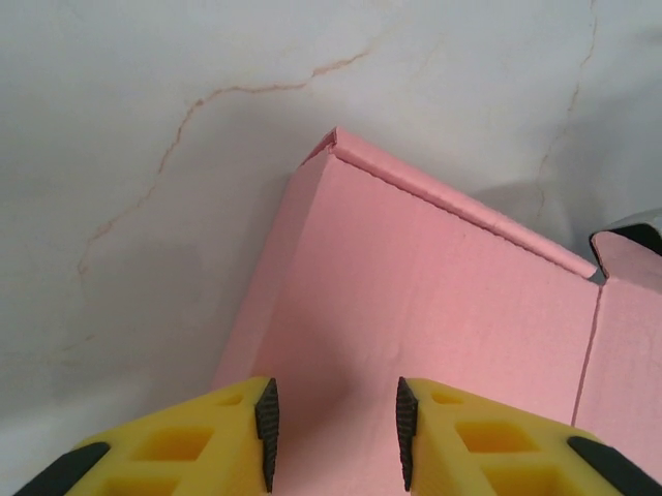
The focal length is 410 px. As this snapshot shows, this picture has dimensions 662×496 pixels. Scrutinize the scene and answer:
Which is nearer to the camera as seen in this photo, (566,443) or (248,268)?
(566,443)

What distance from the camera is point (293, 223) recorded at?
0.372 ft

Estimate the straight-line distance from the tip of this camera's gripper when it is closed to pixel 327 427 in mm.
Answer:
12

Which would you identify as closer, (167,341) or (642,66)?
(167,341)

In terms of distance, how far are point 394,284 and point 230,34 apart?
101mm

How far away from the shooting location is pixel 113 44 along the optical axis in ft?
0.401

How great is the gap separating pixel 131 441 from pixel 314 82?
127 mm

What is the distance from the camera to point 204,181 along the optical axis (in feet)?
0.429

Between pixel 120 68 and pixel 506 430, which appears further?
pixel 120 68

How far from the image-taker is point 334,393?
101 millimetres

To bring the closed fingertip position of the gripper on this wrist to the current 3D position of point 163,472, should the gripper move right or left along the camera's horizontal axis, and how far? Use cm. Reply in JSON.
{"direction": "left", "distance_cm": 2.6}

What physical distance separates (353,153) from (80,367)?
97 mm

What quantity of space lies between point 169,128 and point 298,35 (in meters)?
0.059

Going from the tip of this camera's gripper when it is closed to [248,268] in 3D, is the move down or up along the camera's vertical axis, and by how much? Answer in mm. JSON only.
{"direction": "up", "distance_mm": 28}

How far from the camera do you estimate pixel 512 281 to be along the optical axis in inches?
4.90

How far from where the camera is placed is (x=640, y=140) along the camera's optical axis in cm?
22.8

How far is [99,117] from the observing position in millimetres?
120

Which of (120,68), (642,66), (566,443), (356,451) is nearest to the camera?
(566,443)

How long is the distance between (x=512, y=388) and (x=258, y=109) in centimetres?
12.2

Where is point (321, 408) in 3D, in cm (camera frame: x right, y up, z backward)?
(-0.3, -4.0, -10.0)

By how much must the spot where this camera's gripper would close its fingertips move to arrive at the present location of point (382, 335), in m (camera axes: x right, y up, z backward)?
(0.012, 0.012, -0.013)

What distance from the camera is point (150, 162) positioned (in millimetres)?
125

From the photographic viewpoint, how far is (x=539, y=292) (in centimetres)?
12.8

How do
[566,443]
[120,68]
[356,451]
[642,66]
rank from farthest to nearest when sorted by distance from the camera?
[642,66] → [120,68] → [356,451] → [566,443]

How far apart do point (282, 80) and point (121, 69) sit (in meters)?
0.051

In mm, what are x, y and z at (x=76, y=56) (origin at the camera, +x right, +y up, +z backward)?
(-75, 56, -118)

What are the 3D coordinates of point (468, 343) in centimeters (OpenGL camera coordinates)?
(3.9, -2.8, -11.7)
